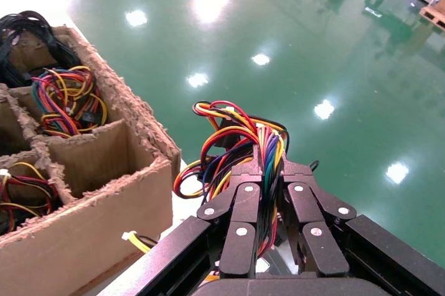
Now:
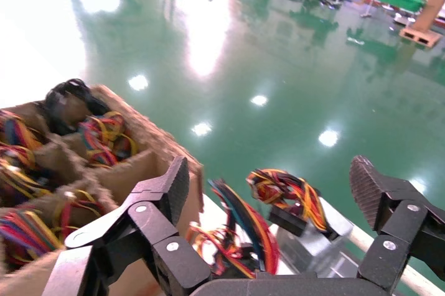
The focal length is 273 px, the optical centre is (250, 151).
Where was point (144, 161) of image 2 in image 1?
[111, 133]
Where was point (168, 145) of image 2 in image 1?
[143, 118]
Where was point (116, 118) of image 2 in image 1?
[83, 73]
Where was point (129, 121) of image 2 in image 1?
[100, 79]
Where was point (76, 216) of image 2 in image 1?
[20, 192]
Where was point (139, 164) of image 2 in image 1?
[105, 136]
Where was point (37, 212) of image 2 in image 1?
out of view
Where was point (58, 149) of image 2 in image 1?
[3, 104]
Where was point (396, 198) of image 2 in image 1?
on the gripper
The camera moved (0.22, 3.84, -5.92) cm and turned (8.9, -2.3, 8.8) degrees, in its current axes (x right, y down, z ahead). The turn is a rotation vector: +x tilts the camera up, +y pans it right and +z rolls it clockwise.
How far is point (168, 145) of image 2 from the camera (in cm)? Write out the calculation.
Same point in image 1: (143, 118)
Lens distortion: small
Corrected for the turn = (143, 118) rotated by (-8.9, 2.3, -8.8) degrees = (155, 176)
Disparity in y = 176 - 145 = 31 px
Pixels from centre = 176 - 151 = 25 px
Depth = (focal length * move down - pixels from centre * move ahead) / disparity = (273 * 3.84 - 25 * (-5.92)) / 31 = (1048.32 - (-148)) / 31 = 1196.32 / 31 = 38.6 cm
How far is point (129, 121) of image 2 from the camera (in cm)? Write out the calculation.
Same point in image 1: (100, 79)
Lens distortion: small
Corrected for the turn = (100, 79) rotated by (-8.9, 2.3, -8.8) degrees = (111, 145)
Disparity in y = 145 - 121 = 24 px
Pixels from centre = 145 - 151 = -6 px
Depth = (focal length * move down - pixels from centre * move ahead) / disparity = (273 * 3.84 - (-6) * (-5.92)) / 24 = (1048.32 - 35.52) / 24 = 1012.8 / 24 = 42.2 cm
